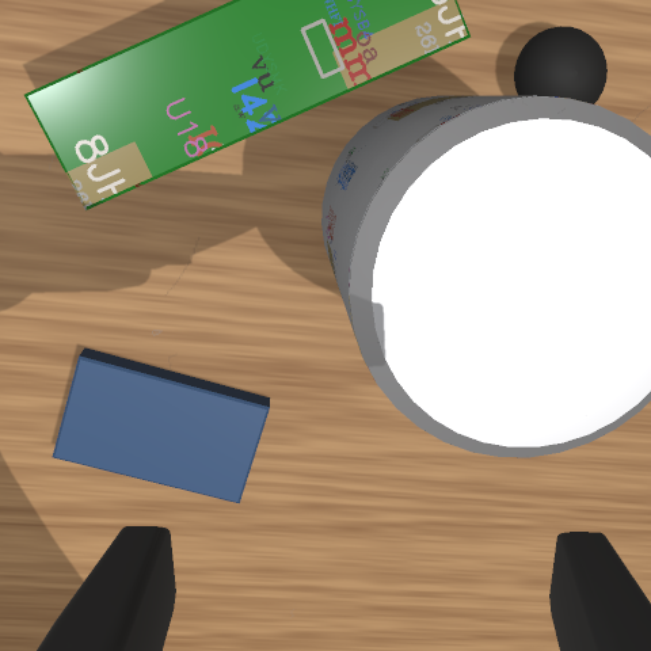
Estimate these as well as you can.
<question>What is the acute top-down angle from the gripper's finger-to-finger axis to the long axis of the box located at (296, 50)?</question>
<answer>Approx. 24°.</answer>
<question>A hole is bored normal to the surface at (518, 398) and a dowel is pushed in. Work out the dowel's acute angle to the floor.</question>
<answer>Approx. 90°.</answer>
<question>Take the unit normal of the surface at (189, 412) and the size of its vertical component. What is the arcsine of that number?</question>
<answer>Approx. 90°.</answer>
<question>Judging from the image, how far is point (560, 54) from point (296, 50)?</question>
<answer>Approx. 8.1cm.</answer>
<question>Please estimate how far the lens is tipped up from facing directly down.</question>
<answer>Approx. 15°.</answer>
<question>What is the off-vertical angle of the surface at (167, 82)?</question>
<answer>Approx. 90°.</answer>
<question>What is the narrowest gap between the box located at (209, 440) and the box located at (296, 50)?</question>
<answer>Approx. 5.2cm.</answer>
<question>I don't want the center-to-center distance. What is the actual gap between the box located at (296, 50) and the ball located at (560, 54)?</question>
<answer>Approx. 2.4cm.</answer>
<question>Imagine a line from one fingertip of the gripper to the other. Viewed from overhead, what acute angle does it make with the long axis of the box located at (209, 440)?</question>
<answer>Approx. 17°.</answer>
